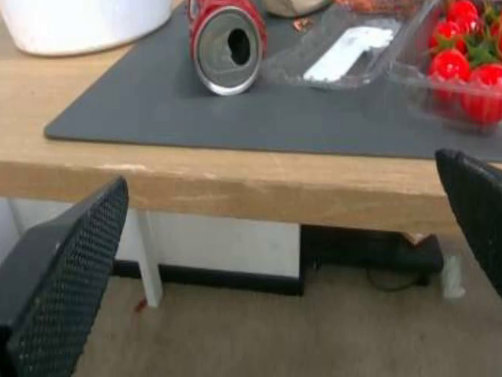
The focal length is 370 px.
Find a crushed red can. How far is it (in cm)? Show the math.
Location: (226, 25)
Edges: (189, 34), (265, 28)
Span in the image = √((265 - 189)² + (34 - 28)²) = 76 px
Real span ≈ 5.8 cm
Distance from the camera = focal length · real span / span in the image = 370 · 5.8 / 76 = 28.2 cm
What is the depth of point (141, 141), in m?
0.256
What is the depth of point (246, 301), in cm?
114.7
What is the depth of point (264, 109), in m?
0.278
